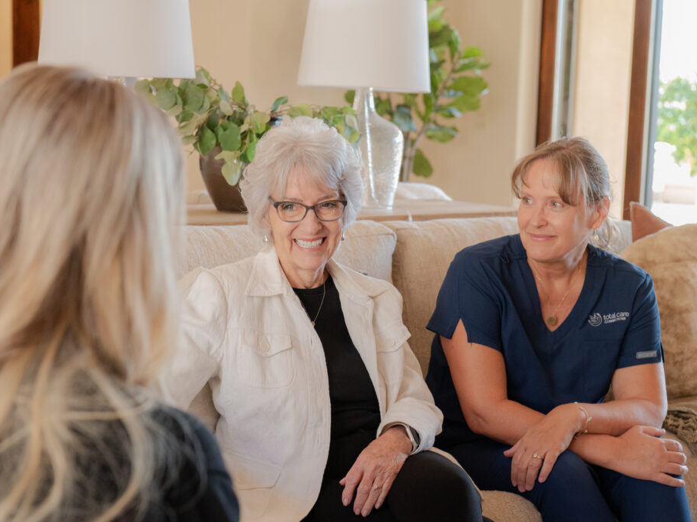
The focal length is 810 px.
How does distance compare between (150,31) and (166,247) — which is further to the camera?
(150,31)

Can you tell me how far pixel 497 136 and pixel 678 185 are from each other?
1.07 metres

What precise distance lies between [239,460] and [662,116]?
10.4ft

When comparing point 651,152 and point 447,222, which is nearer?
point 447,222

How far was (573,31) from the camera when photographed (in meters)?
4.25

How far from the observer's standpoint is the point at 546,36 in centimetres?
433

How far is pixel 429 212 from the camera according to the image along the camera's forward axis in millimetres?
2625

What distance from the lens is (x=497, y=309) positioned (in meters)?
1.85

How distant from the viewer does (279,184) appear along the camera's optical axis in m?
1.71

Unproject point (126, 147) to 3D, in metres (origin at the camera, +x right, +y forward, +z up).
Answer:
(-0.20, 0.74, 0.10)

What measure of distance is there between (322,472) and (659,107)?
10.2ft

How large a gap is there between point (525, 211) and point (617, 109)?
2.51 m

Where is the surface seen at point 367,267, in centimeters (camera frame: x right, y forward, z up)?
(5, 204, -2)

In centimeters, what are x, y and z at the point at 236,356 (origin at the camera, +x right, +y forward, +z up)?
(-22, 157, -19)

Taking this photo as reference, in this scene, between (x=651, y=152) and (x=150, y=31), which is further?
(x=651, y=152)

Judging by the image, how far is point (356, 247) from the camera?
2.05 m

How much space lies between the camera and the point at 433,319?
6.23ft

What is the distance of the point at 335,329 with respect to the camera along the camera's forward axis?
1719 millimetres

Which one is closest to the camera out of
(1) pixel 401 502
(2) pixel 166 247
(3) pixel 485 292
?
(2) pixel 166 247

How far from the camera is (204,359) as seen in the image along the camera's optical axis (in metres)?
1.54

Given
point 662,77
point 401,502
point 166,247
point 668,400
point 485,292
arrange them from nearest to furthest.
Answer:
point 166,247
point 401,502
point 485,292
point 668,400
point 662,77

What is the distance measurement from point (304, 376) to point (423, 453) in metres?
0.28

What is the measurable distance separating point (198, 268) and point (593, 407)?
90 cm
